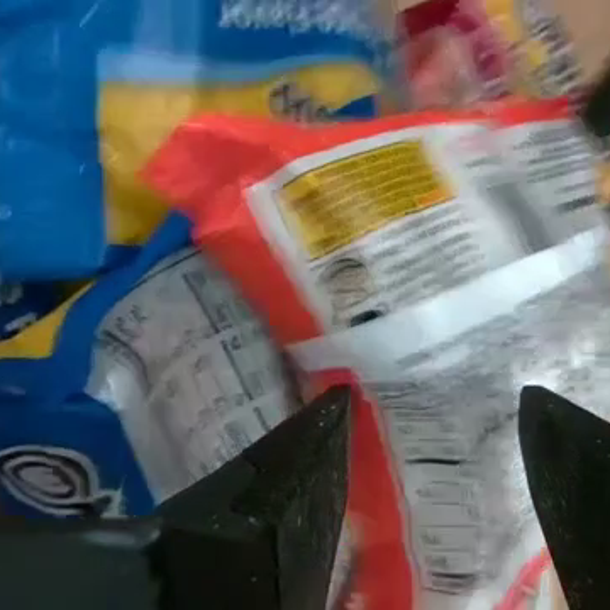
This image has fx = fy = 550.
From where the picture was taken, the blue-yellow packet at (58, 187) is about 97mm away.
The gripper's vertical error to the blue-yellow packet at (58, 187), expressed in its own frame, is 43mm up.
To grasp the blue-yellow packet at (58, 187), the jaws have to slide left.
